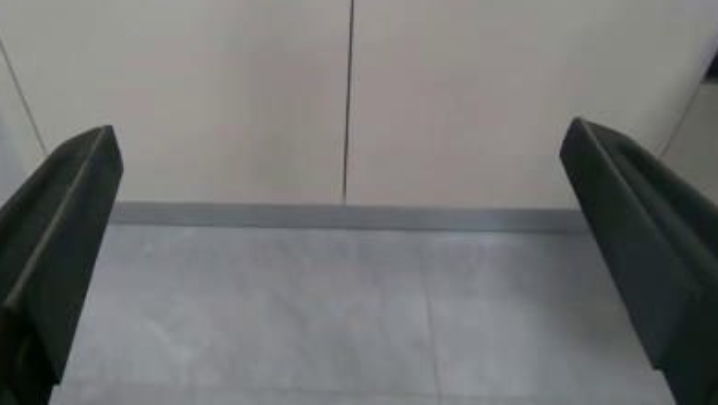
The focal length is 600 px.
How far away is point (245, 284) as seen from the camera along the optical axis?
93.0 centimetres

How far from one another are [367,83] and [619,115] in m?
0.32

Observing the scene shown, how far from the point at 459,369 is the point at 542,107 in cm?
36.9

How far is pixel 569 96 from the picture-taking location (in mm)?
753

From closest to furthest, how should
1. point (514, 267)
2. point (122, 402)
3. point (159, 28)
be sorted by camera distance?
point (159, 28) → point (122, 402) → point (514, 267)

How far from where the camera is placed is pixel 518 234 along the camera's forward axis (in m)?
1.02

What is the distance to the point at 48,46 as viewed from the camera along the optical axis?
0.67m

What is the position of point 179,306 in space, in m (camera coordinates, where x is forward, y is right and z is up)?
(0.895, -0.272, -0.156)

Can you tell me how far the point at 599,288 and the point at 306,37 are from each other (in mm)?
596

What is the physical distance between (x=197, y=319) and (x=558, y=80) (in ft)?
1.94

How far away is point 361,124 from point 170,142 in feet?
0.84

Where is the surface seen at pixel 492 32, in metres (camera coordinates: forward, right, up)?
(0.681, 0.148, 0.191)

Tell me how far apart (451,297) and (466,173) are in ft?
0.65

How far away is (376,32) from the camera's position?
675mm

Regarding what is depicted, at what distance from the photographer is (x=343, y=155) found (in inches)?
32.27

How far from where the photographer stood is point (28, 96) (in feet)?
2.35

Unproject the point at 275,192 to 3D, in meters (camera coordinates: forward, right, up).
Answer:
(0.864, -0.122, 0.015)

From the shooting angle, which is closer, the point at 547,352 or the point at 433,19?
the point at 433,19

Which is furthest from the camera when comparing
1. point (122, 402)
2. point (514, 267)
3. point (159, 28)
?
point (514, 267)

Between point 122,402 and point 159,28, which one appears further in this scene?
point 122,402

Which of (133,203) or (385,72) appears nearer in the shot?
(385,72)

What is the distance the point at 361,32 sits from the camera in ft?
2.21

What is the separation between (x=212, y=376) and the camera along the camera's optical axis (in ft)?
2.71
